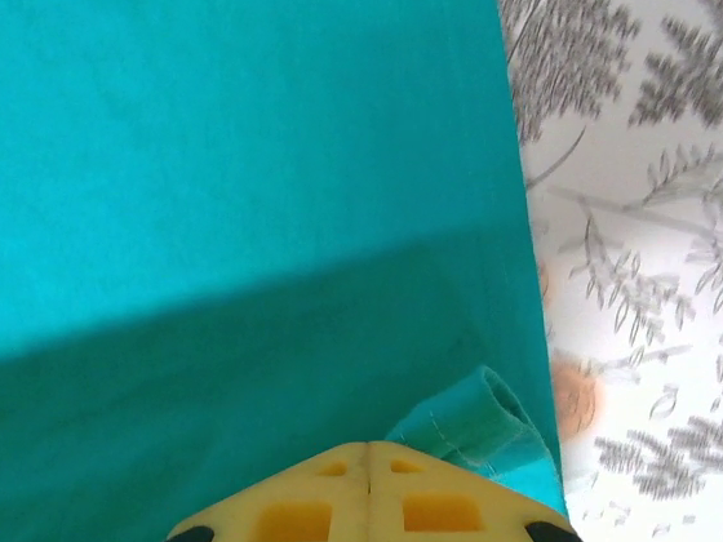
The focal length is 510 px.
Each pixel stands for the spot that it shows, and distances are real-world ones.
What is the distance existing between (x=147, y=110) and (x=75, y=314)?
0.081 meters

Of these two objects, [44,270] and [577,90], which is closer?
[577,90]

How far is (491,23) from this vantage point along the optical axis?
165 millimetres

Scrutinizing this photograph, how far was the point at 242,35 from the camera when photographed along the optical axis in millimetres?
175

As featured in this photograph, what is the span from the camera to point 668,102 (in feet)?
0.518

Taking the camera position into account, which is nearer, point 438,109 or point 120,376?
point 438,109

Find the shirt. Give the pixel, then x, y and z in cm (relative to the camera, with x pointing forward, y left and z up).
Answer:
(203, 159), at (17.9, 5.6, 4.0)

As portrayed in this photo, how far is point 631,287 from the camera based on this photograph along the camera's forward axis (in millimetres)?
161

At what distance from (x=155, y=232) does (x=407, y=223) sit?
92mm

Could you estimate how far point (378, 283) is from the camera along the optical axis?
0.573 feet

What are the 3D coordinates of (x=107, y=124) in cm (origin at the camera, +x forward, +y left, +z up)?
(18.3, 9.3, 5.4)

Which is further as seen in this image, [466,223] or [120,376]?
[120,376]

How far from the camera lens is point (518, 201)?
166 mm

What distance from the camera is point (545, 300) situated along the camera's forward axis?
16.6cm

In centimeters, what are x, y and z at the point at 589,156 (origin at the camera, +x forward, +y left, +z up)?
(16.2, -7.4, 3.7)

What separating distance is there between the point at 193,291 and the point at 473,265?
101 millimetres

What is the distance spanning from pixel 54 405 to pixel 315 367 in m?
0.104

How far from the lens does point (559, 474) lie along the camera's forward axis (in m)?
0.167
